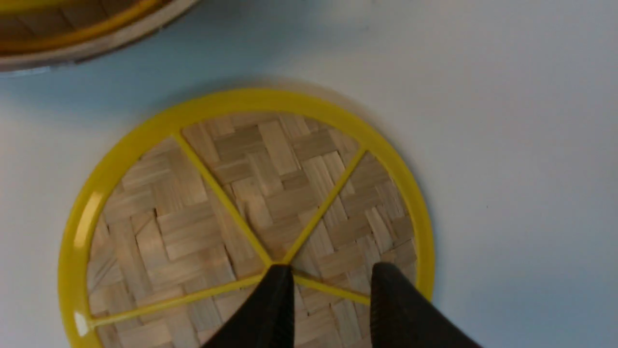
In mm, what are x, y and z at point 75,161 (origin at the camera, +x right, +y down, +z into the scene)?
(-133, -11, 242)

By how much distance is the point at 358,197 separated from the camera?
0.873ft

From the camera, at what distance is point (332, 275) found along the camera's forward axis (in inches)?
9.99

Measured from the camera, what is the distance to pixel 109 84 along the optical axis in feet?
0.813

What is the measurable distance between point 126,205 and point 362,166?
13.7 cm

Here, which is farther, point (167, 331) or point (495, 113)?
point (495, 113)

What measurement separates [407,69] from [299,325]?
0.578ft

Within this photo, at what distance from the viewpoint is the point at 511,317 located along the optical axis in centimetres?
29.8

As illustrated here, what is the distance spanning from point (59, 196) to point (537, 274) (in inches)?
12.00

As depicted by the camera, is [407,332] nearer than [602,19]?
Yes

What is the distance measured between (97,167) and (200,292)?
0.289ft

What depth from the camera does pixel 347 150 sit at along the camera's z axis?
26.9 cm

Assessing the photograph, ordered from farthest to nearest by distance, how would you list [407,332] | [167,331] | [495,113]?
[495,113] > [167,331] > [407,332]

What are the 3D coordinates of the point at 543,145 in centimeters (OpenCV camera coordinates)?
(16.0, -2.6, 31.3)

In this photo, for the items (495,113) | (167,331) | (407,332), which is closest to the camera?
(407,332)

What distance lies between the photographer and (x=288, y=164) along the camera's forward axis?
0.837 ft

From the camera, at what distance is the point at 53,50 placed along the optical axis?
19.5cm

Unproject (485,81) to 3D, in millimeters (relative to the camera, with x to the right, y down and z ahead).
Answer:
(116, -70, 306)

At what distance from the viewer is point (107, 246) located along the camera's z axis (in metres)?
0.233

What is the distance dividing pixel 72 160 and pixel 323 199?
0.462ft

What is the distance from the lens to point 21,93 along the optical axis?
0.779 ft

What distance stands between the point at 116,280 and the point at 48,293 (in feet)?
0.128

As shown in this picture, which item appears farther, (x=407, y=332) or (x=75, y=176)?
(x=75, y=176)
